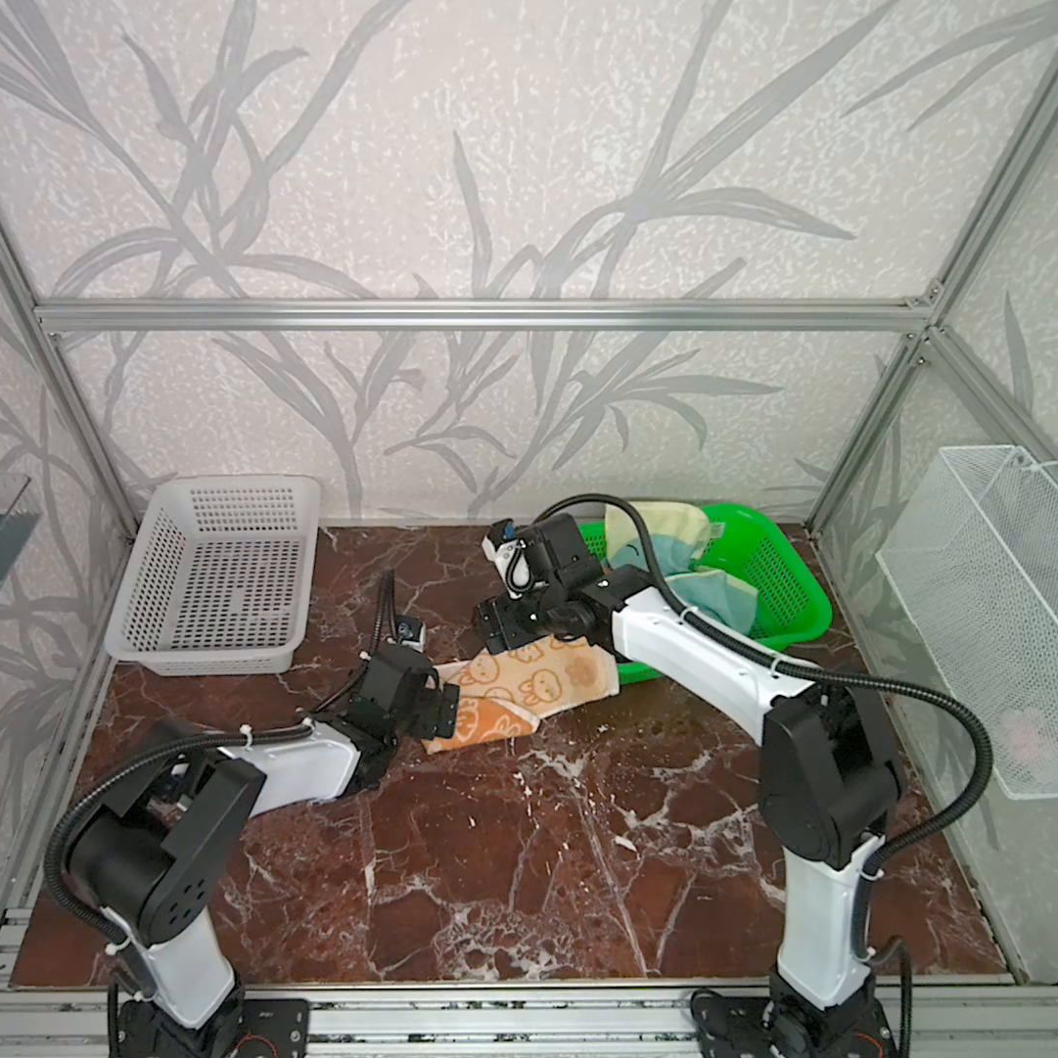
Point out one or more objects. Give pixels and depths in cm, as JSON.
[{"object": "white plastic basket", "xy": [220, 582], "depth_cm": 115.6}, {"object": "pink object in wire basket", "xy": [1025, 739], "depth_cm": 76.9}]
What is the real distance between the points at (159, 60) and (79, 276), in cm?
29.4
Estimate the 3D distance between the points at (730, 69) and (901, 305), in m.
0.402
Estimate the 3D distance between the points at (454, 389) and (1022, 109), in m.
0.727
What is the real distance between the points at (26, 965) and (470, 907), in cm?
50.4
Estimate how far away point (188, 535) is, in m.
1.196
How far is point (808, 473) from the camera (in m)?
1.213
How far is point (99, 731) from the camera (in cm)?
99.4
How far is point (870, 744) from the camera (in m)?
0.531
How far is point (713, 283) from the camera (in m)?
0.964
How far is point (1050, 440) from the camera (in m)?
0.813
